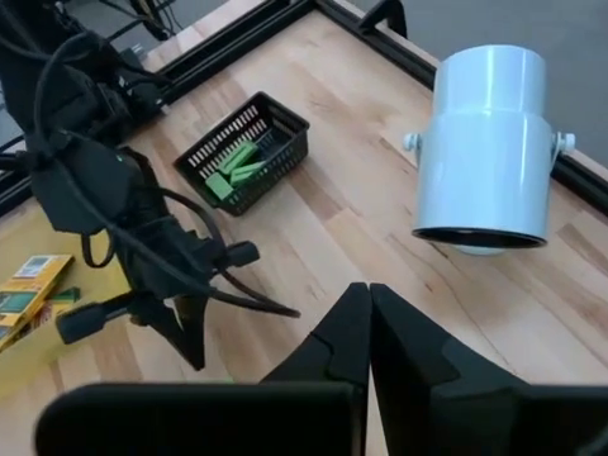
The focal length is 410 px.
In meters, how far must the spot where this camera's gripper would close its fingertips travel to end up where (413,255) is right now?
0.342

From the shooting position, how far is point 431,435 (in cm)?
5.6

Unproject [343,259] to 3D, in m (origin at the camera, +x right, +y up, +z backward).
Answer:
(0.046, -0.035, -0.459)

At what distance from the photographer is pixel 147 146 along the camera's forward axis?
66.5cm

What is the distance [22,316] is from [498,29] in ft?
6.628

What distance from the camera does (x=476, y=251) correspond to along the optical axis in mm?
402

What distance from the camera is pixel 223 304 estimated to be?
0.478 m

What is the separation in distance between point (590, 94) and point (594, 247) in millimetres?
1447

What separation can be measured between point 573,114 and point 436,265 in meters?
1.418

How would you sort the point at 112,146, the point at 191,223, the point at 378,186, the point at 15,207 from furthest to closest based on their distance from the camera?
the point at 15,207, the point at 191,223, the point at 378,186, the point at 112,146

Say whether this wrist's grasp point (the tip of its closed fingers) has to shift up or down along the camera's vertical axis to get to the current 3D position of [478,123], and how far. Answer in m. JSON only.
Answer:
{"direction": "up", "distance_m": 0.097}

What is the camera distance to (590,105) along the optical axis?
1.444 meters

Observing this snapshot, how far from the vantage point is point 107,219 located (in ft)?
0.983

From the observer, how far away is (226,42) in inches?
28.65

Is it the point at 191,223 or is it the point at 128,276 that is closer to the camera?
the point at 128,276

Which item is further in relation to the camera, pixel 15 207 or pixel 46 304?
pixel 15 207

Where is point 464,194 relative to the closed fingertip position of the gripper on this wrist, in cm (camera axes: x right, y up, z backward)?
(10.1, 4.4, -18.8)

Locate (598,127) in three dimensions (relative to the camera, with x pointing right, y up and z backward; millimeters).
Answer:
(1054, 361, -1392)

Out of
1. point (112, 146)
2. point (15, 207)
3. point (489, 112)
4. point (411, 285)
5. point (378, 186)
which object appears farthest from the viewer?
point (15, 207)

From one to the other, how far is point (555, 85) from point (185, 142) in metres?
1.531

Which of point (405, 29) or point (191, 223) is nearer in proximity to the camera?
point (191, 223)

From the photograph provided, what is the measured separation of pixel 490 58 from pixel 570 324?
0.803 ft

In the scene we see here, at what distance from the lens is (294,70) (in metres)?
0.650

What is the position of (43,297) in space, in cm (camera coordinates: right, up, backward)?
(-32.6, -8.7, -53.3)

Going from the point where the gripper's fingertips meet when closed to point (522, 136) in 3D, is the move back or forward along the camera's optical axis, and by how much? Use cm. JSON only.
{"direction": "forward", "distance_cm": 17.9}

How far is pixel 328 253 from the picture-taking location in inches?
18.44

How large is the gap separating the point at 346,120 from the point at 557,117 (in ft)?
4.249
